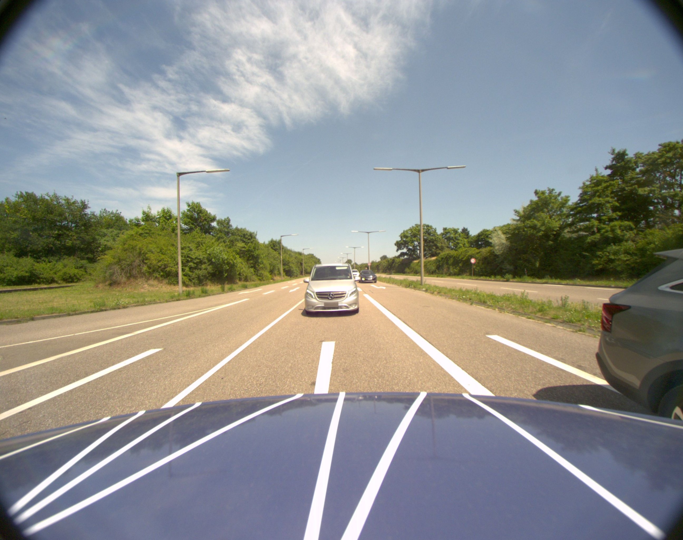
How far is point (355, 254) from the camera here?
77.0 metres

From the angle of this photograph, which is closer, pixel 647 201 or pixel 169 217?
pixel 647 201

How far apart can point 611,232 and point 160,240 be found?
37.1 metres

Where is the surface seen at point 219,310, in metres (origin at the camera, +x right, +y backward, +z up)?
(-5.82, -11.35, -1.78)

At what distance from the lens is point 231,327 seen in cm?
745

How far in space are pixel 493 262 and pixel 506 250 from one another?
129 inches

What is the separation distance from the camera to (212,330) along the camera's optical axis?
7220 mm

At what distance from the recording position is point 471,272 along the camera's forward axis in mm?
34545

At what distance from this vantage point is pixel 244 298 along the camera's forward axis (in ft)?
52.2

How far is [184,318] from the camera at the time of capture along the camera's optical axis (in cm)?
955

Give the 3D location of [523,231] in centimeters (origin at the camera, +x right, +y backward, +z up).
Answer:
(1884, -2507, 427)

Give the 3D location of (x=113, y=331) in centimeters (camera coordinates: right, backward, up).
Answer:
(-728, -761, -186)

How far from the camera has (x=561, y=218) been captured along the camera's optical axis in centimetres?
2186

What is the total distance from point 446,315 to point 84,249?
54.1 m

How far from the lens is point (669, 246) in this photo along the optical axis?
15285 millimetres

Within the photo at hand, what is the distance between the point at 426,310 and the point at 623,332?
24.5 feet

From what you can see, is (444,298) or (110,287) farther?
(110,287)

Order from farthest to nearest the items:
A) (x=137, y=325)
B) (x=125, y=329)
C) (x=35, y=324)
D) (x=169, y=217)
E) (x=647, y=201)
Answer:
1. (x=169, y=217)
2. (x=647, y=201)
3. (x=35, y=324)
4. (x=137, y=325)
5. (x=125, y=329)

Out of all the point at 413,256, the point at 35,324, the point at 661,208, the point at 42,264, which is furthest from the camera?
the point at 413,256

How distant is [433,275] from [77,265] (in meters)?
53.0

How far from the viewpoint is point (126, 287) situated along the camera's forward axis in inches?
784

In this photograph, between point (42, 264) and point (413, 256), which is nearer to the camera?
point (42, 264)

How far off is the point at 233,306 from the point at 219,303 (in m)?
2.14
